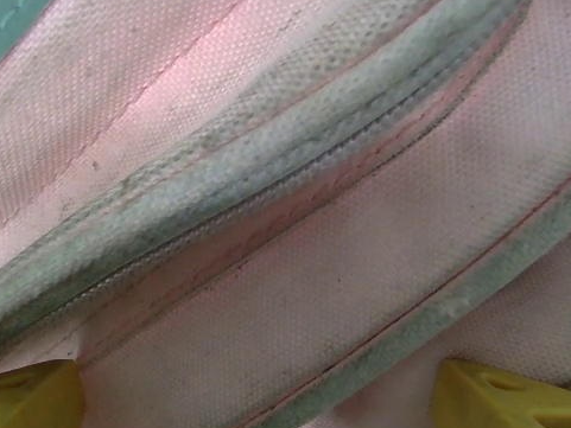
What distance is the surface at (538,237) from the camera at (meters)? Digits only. 0.082
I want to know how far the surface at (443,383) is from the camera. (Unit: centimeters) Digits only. 9.1
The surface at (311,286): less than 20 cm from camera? yes
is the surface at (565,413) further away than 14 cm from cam no
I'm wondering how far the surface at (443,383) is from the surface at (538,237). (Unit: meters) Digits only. 0.033
